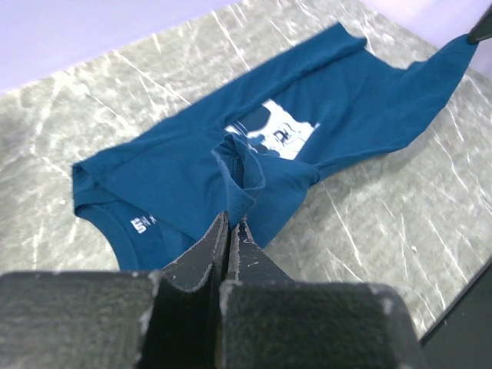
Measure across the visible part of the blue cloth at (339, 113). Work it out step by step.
Physical span ~ 57.9 cm
Opposite edges: (107, 238), (469, 44)
Apparent span = sqrt((469 - 107)**2 + (238 - 44)**2) = 411 px
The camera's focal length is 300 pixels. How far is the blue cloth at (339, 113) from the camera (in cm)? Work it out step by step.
Distance from the camera = focal length * physical span / apparent span = 300 * 57.9 / 411 = 42.3 cm
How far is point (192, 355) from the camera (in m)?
0.060
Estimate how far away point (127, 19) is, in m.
0.583
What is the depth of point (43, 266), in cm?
38.3
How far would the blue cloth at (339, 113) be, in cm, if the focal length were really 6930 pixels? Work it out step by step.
Distance from the camera = focal length * physical span / apparent span = 6930 * 57.9 / 411 = 976.3 cm
